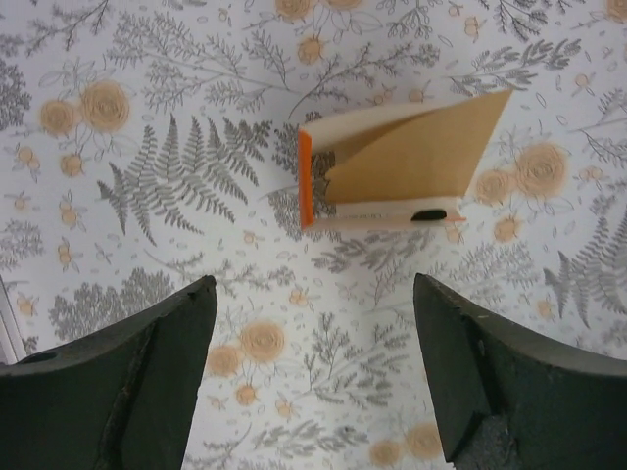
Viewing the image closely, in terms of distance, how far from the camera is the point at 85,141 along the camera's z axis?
31.7 cm

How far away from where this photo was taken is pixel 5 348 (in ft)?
1.143

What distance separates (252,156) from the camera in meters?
0.319

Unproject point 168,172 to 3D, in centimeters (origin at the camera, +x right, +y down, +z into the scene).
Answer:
(-12.6, -5.3, 32.1)

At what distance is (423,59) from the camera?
306 mm

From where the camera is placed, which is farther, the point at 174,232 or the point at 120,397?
the point at 174,232

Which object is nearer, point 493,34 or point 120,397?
point 120,397

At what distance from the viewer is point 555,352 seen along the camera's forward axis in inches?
2.98

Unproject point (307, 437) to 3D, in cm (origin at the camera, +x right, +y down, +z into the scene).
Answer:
(-1.2, 18.9, 35.9)

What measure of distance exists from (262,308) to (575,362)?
0.959ft

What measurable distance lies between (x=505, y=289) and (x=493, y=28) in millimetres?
216

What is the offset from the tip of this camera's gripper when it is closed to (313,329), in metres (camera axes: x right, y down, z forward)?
(-0.004, 0.064, 0.193)

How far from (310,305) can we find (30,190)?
0.258 meters

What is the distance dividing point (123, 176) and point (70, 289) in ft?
0.373

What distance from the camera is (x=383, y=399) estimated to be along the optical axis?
353 millimetres

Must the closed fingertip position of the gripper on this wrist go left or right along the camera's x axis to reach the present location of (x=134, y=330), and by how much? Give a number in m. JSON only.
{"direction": "left", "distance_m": 0.042}

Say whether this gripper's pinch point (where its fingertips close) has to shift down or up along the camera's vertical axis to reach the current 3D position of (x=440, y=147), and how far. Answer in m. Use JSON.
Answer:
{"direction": "up", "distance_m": 0.077}

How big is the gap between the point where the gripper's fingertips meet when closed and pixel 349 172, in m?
0.147

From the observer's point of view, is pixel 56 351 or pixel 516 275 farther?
pixel 516 275

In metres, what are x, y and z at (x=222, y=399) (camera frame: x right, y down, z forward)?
(-0.089, 0.152, 0.354)

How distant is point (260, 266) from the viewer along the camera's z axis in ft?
1.095

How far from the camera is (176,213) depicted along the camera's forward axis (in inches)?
12.86

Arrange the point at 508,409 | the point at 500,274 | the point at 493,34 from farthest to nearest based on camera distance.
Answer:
1. the point at 500,274
2. the point at 493,34
3. the point at 508,409

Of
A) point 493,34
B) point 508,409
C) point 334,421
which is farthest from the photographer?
point 334,421

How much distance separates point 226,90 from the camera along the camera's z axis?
0.311 m

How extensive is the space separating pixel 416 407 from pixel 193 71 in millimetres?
353

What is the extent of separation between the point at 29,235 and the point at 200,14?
0.237 metres
